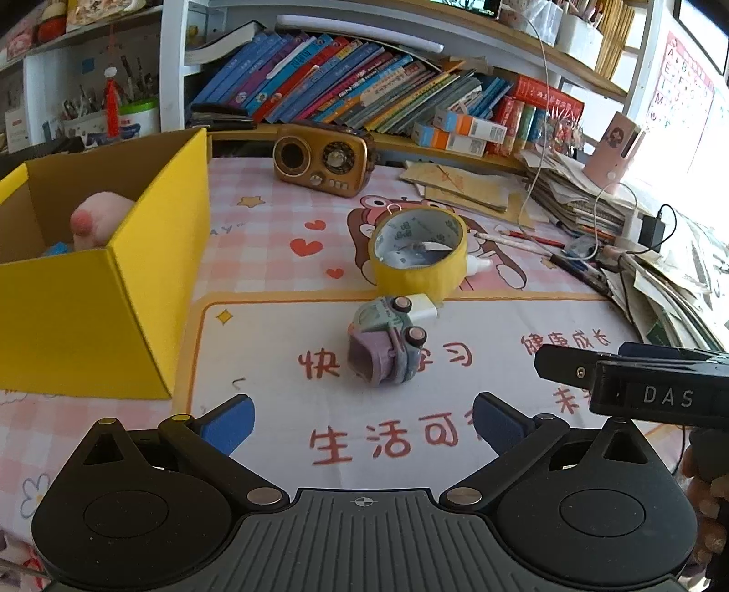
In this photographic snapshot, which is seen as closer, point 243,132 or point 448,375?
point 448,375

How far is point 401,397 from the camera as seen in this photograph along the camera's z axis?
22.9 centimetres

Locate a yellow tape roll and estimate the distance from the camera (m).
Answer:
(417, 253), 0.301 m

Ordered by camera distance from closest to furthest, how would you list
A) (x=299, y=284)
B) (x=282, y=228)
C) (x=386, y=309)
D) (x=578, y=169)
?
(x=386, y=309), (x=299, y=284), (x=282, y=228), (x=578, y=169)

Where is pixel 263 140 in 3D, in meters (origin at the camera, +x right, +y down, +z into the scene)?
(-0.189, -0.318, 0.546)

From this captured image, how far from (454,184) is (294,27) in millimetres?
405

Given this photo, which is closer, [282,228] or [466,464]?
[466,464]

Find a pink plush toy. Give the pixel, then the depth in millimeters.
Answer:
(98,221), 209 millimeters

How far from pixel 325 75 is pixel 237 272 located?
1.503 feet

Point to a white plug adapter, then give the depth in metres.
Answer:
(423, 308), 0.258 metres

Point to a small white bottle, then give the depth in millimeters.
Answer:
(478, 265), 334 millimeters

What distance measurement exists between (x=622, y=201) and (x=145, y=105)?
0.930 meters

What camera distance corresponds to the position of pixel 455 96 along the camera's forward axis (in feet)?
1.862

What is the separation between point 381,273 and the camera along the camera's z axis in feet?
0.915

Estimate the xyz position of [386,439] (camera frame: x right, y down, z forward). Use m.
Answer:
(0.013, 0.078, 0.204)

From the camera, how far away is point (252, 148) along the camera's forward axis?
0.547m

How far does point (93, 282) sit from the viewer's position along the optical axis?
11.8 cm

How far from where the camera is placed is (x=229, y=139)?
19.99 inches

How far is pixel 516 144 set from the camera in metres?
0.665

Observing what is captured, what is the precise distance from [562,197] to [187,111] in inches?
26.80

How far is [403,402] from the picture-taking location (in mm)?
226

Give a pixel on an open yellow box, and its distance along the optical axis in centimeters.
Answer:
[105, 296], 12.6 centimeters

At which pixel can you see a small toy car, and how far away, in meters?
(387,339), 0.217 meters
